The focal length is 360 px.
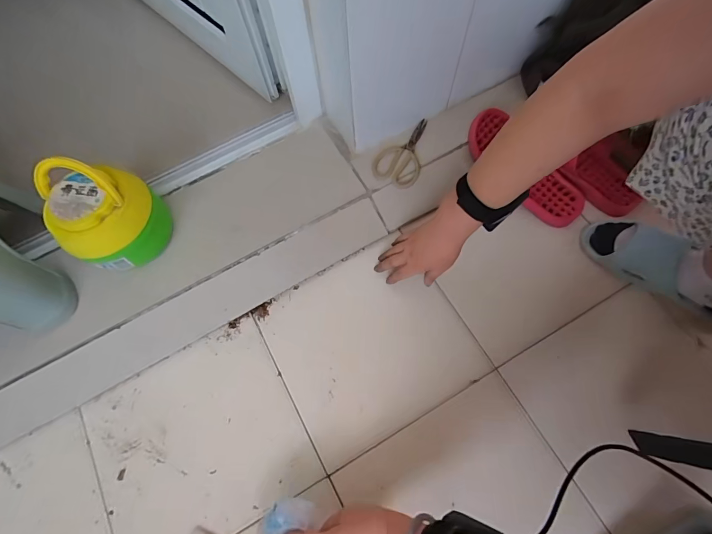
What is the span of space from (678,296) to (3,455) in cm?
108.4

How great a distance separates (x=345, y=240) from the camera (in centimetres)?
63.9

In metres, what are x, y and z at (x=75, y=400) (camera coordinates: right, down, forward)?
(-0.444, 0.211, 0.564)

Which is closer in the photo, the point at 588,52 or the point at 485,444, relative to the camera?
the point at 588,52

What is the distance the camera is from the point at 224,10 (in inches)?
24.45

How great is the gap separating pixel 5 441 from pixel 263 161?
24.02 inches

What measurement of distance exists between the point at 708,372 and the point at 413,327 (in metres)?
0.451

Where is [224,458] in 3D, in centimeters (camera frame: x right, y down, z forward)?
(-19.6, 28.6, 53.2)

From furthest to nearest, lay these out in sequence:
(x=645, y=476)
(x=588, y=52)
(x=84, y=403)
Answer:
(x=84, y=403) → (x=645, y=476) → (x=588, y=52)

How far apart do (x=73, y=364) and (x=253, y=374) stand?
0.915ft

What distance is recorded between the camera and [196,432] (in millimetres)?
550

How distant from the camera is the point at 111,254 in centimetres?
52.6

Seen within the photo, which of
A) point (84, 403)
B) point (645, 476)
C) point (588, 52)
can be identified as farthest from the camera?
point (84, 403)

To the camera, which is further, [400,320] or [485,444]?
[400,320]

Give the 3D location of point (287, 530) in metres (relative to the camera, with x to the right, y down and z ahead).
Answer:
(-0.085, 0.324, 0.439)

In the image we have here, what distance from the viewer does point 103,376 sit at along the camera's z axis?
570 mm

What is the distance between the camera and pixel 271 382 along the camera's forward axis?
0.575 m

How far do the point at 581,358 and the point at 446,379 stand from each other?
21.5 cm

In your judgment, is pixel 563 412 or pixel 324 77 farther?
pixel 324 77

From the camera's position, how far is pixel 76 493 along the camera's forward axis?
0.529 m

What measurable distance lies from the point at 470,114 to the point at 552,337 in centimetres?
44.7

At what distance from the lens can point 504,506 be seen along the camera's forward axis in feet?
1.599

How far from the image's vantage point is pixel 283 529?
0.437 m
